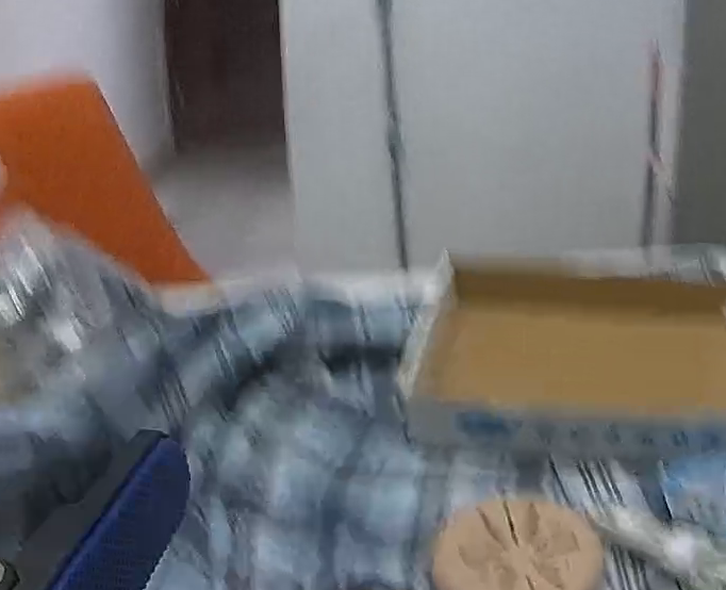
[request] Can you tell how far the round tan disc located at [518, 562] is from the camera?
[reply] 27.7 centimetres
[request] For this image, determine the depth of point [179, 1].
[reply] 384.6 centimetres
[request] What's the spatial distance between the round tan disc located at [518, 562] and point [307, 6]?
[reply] 137.8 centimetres
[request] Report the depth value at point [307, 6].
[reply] 139.5 centimetres
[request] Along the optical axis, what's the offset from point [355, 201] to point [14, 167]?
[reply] -76.4 centimetres
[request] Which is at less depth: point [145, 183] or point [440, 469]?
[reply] Point [440, 469]
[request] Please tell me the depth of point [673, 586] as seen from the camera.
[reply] 26.3 centimetres
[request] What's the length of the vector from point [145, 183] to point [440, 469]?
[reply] 82.4 centimetres
